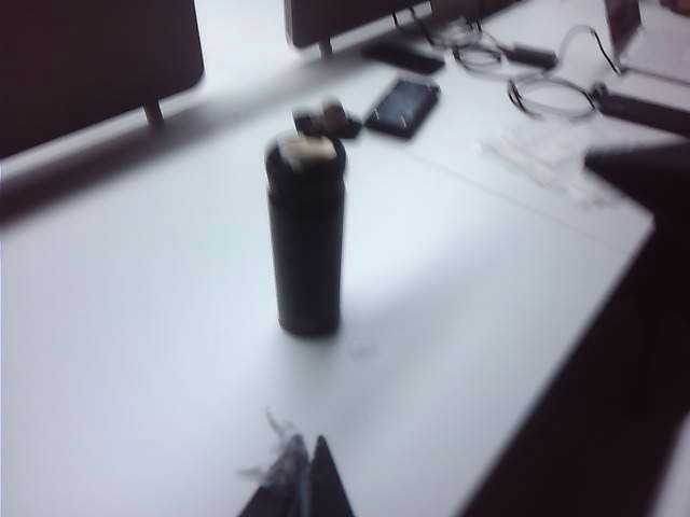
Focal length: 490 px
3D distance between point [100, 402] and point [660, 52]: 1285 mm
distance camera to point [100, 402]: 432 mm
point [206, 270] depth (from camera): 552 mm
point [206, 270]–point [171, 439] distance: 198 mm
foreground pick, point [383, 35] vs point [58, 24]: Point [58, 24]
